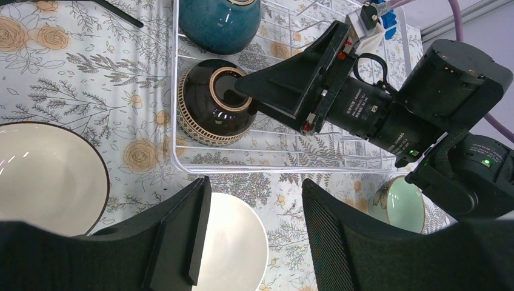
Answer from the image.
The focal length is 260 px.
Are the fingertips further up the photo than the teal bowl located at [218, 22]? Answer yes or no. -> No.
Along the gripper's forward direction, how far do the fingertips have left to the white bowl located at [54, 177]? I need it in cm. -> Approx. 6.7 centimeters.
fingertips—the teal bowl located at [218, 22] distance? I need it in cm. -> Approx. 24.1 centimeters.
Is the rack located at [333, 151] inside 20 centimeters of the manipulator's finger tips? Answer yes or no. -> No.
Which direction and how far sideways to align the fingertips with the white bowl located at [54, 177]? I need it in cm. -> Left: 21.0 centimeters.
